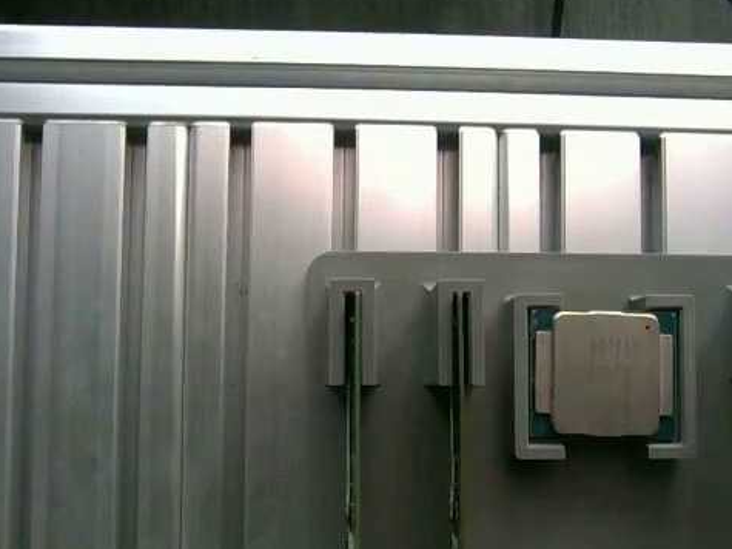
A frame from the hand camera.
### is the square silver processor at x=606, y=352 over 2 cm wide
Write 1 for yes and 0 for no.
1

### What distance is the square silver processor at x=606, y=352 from the camera at (centimetres)?
20.9

